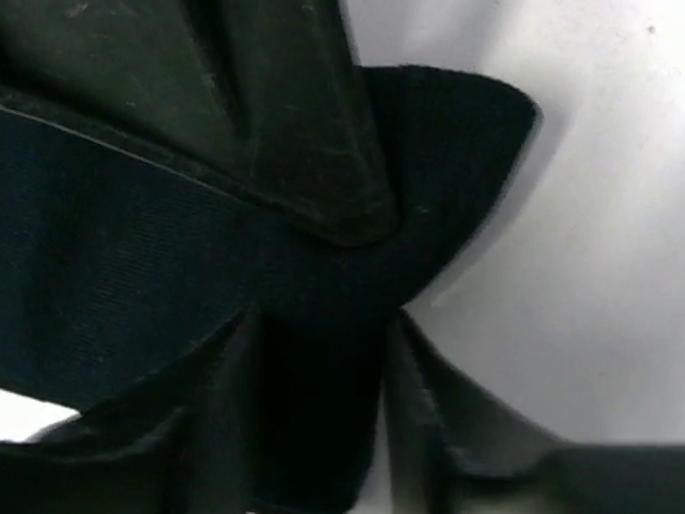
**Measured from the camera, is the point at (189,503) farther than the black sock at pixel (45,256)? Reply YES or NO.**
NO

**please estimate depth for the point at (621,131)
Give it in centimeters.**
14.4 centimeters

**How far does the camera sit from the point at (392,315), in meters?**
0.139 meters

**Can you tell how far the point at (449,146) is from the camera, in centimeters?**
13.2 centimeters

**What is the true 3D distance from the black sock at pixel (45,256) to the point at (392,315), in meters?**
0.090 meters

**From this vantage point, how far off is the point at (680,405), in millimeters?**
138 millimeters

